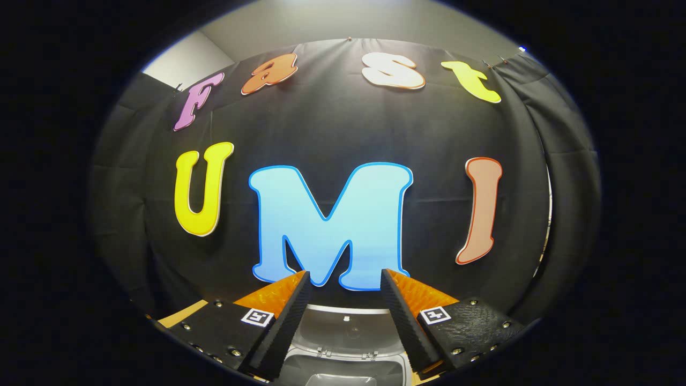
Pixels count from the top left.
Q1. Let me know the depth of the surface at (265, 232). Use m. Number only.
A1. 0.332

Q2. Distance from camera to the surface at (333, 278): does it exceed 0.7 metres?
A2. No

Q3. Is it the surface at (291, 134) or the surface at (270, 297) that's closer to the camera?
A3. surface at (270, 297)

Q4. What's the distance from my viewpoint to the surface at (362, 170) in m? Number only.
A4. 0.318

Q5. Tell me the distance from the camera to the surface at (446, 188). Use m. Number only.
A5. 0.309

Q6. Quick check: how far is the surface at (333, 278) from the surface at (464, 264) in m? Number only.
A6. 0.320

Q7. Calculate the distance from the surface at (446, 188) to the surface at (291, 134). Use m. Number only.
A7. 0.360

